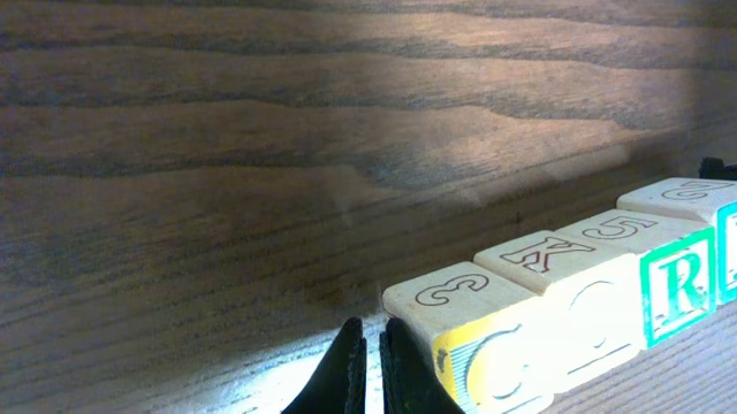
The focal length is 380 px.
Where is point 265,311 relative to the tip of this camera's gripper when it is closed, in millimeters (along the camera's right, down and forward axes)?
(-26, -7, 0)

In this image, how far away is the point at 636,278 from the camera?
95mm

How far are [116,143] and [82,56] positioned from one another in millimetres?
18

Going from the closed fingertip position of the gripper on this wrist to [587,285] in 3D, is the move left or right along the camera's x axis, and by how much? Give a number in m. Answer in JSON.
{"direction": "right", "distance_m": 0.053}

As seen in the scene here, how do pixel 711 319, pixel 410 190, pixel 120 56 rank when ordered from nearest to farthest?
pixel 120 56 < pixel 410 190 < pixel 711 319

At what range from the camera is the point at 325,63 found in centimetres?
9.2

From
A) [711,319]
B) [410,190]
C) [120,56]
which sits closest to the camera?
[120,56]

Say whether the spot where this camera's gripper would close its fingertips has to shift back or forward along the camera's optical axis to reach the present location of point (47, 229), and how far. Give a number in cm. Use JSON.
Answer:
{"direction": "back", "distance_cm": 1.7}

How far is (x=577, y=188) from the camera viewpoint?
0.406 ft

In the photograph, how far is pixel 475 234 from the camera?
11.3cm

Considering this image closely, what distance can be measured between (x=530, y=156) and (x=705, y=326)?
0.120m

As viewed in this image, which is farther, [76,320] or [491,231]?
[491,231]

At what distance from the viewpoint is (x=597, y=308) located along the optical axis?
0.091m

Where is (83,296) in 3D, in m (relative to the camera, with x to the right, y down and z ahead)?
(-0.064, 0.020, 0.082)

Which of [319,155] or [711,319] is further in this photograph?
[711,319]

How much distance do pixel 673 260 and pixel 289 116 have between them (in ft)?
0.350

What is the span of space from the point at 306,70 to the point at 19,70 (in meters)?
0.057

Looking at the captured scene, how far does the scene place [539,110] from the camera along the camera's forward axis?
0.115 metres

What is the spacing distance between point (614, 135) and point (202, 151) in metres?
0.128

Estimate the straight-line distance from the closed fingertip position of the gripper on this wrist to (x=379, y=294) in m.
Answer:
0.014

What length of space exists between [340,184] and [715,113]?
0.149 m

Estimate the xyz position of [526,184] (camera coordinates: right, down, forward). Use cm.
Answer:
(4.9, -0.7, 11.7)

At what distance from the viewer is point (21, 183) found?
7.6 cm

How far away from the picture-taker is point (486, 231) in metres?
0.114

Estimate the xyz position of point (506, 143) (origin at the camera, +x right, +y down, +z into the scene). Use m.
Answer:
(0.041, -0.019, 0.112)

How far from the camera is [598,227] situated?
11.3cm
